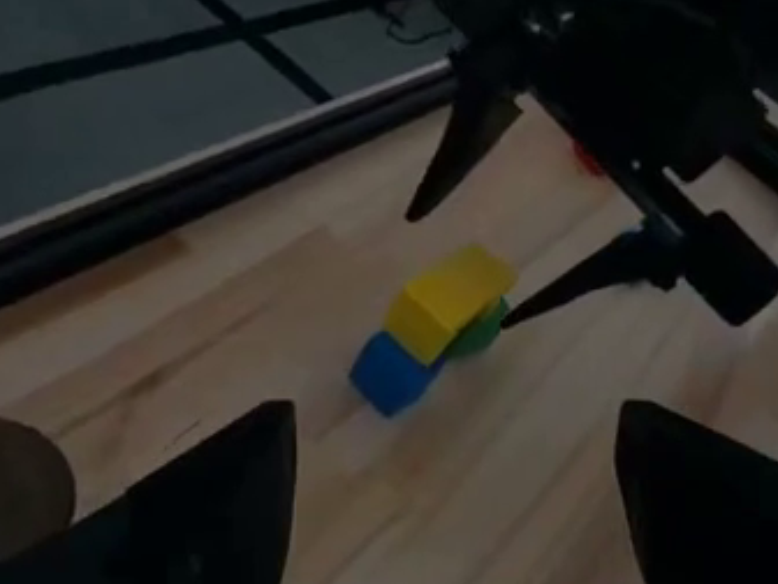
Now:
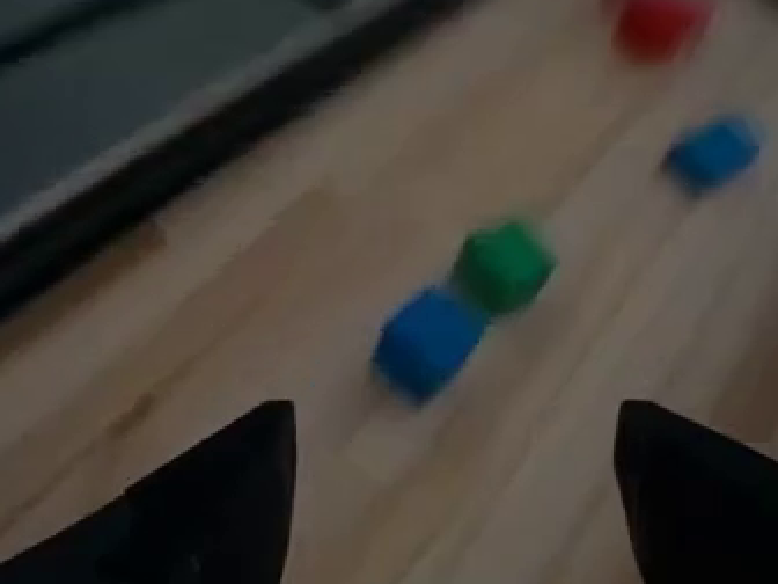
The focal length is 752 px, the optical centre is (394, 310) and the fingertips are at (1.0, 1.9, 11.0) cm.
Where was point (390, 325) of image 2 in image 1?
[366, 349]
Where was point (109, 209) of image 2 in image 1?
[119, 225]
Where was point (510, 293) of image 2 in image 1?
[467, 341]
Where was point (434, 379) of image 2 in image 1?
[401, 397]
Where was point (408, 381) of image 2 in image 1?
[379, 396]
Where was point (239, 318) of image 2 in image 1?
[242, 323]
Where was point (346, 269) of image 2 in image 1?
[333, 300]
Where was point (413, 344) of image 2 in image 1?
[385, 367]
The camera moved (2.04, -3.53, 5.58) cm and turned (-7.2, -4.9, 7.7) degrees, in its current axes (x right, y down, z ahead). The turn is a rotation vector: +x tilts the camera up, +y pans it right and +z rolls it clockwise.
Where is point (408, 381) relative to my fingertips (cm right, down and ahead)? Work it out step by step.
Same point in image 1: (379, 396)
Lens distortion: small
Without the rotation = (379, 396) rotated by (7.2, 4.9, -7.7) degrees = (448, 298)
Disparity in y = 298 − 381 = -83 px
Pixels from centre = 298 − 310 = -12 px
Depth = (focal length × move down − pixels from centre × move ahead) / disparity = (752 × (-3.53) − (-12) × 5.58) / (-83) = (-2654.56 − (-66.96)) / (-83) = -2587.6 / (-83) = 31.2 cm
Right of the camera = (x − centre x) × depth / focal length = (408 − 394) × 31.2 / 752 = 0.6 cm
Down from the camera = (y − centre y) × depth / focal length = (381 − 310) × 31.2 / 752 = 2.9 cm
Offset = (right, down, depth) − fingertips = (0.6, 2.9, 31.2) − (1.0, 1.9, 11.0) = (-0.4, 1.0, 20.2) cm
Between the fingers? no
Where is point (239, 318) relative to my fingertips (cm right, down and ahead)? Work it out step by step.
Same point in image 1: (242, 323)
Lens distortion: small
Without the rotation = (242, 323) rotated by (7.2, 4.9, -7.7) degrees = (304, 245)
Disparity in y = 245 − 318 = -73 px
Pixels from centre = 245 − 310 = -65 px
Depth = (focal length × move down − pixels from centre × move ahead) / disparity = (752 × (-3.53) − (-65) × 5.58) / (-73) = (-2654.56 − (-362.7)) / (-73) = -2291.86 / (-73) = 31.4 cm
Right of the camera = (x − centre x) × depth / focal length = (239 − 394) × 31.4 / 752 = -6.5 cm
Down from the camera = (y − centre y) × depth / focal length = (318 − 310) × 31.4 / 752 = 0.3 cm
Offset = (right, down, depth) − fingertips = (-6.5, 0.3, 31.4) − (1.0, 1.9, 11.0) = (-7.5, -1.6, 20.4) cm
Between the fingers? no
